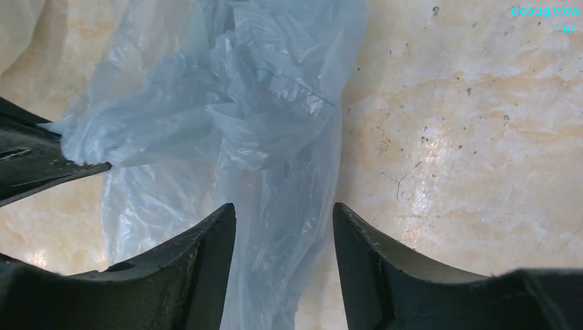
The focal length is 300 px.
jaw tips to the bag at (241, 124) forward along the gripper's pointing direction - 8.5 cm
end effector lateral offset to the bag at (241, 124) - 3.3 cm left
